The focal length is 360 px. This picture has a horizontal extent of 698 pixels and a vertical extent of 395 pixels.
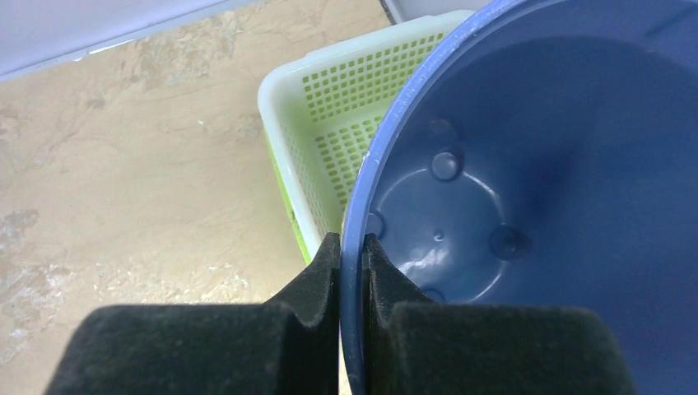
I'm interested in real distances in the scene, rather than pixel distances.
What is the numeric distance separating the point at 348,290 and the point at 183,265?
38.0 cm

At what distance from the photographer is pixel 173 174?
1.437 feet

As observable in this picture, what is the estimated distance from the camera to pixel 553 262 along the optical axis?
0.705ft

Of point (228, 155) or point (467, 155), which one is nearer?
point (467, 155)

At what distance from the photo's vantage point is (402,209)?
0.22m

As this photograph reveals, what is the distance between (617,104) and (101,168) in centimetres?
51.7

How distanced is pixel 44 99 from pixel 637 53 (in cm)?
60.2

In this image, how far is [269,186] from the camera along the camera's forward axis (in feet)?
1.45

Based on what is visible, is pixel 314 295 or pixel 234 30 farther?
pixel 234 30

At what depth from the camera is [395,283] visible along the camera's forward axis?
0.09 meters

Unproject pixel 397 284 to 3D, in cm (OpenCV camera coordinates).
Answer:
(1.0, 2.1, 9.0)

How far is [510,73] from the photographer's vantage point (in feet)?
0.59

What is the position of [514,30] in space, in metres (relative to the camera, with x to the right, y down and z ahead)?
(0.069, -0.074, 0.152)

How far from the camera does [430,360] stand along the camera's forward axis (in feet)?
0.10

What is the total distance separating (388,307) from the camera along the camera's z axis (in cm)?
7.3

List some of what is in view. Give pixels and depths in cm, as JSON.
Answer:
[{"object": "large blue plastic tub", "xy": [560, 164], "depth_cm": 21.3}]

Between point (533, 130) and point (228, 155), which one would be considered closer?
point (533, 130)

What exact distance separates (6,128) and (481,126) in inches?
22.00
